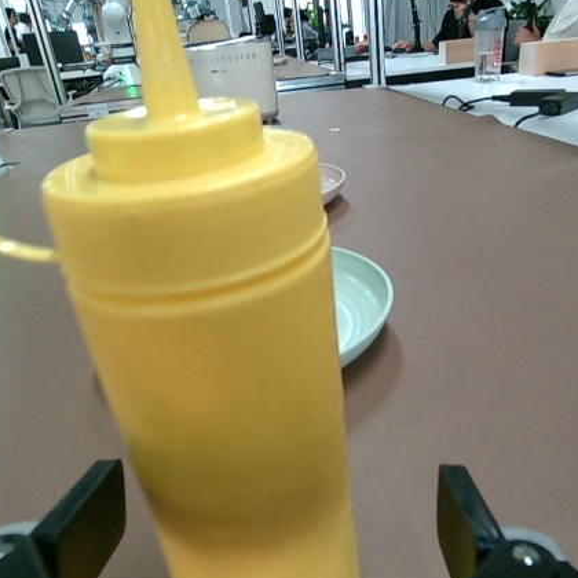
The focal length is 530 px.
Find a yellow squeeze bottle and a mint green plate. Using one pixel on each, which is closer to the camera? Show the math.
Yellow squeeze bottle: at (187, 220), depth ≈ 9.9 cm
Mint green plate: at (362, 285), depth ≈ 38.9 cm
Comparison: 9.9 < 38.9
Closer: yellow squeeze bottle
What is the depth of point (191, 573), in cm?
14.6
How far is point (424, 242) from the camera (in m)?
0.49
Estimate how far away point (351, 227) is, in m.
0.55
